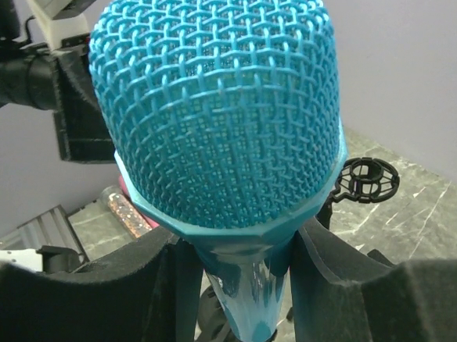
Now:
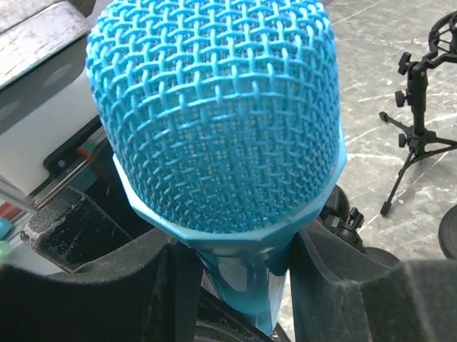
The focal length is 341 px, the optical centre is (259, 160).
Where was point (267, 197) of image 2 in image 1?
moved
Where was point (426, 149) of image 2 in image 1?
hidden
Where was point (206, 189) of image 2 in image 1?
moved
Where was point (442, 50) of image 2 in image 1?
[343, 187]
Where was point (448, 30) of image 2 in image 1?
[349, 174]
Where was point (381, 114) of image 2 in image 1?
hidden
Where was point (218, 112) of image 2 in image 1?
moved
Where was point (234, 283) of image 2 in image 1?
moved
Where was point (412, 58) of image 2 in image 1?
hidden
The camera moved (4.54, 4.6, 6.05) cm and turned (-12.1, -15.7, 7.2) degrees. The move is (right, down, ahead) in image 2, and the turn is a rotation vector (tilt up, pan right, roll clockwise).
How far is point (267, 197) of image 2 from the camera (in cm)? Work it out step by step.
In image 1: it moved, so can't triangulate
Estimated depth: about 6.8 cm
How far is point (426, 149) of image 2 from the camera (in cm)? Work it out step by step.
In image 1: hidden, so can't triangulate
Estimated depth: about 54.4 cm
